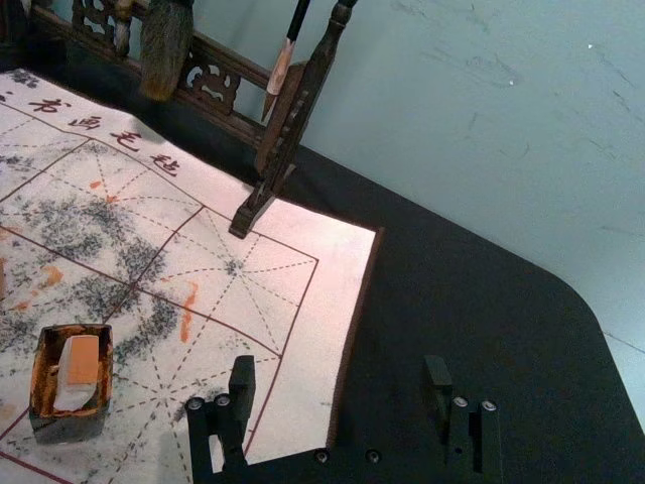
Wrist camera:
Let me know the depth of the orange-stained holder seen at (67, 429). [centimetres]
16.7
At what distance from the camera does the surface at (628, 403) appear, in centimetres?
35.6
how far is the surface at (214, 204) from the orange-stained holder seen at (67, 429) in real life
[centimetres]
18.9
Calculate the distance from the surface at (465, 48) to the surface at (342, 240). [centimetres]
20.3
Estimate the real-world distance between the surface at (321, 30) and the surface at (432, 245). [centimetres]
23.1
